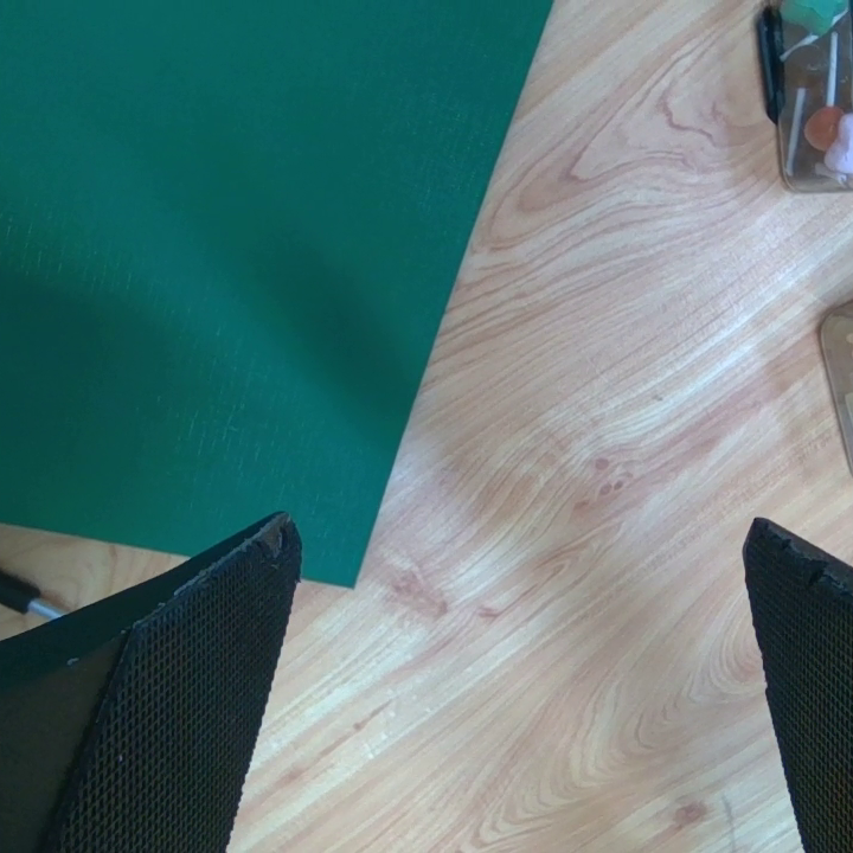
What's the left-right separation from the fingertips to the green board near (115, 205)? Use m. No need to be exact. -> left 0.13 m
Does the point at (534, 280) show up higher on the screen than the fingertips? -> yes
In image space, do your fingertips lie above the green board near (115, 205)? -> no
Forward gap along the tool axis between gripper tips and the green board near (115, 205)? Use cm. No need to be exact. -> roughly 13 cm
